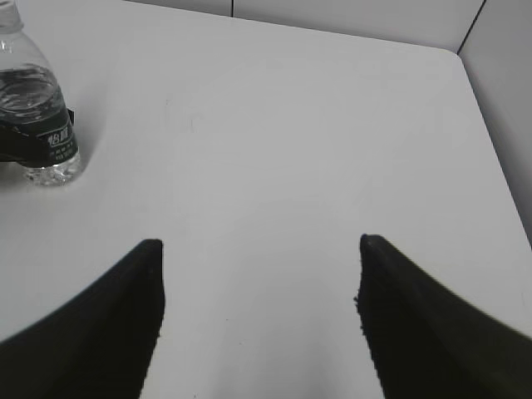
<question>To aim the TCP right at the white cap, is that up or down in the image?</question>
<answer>Camera frame says up.</answer>
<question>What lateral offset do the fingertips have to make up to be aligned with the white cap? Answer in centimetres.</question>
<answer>Approximately 21.4 centimetres left.</answer>
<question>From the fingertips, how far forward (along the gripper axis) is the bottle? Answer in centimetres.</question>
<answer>Looks like 26.0 centimetres.</answer>
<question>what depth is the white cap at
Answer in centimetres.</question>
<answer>It's 35.7 centimetres away.</answer>
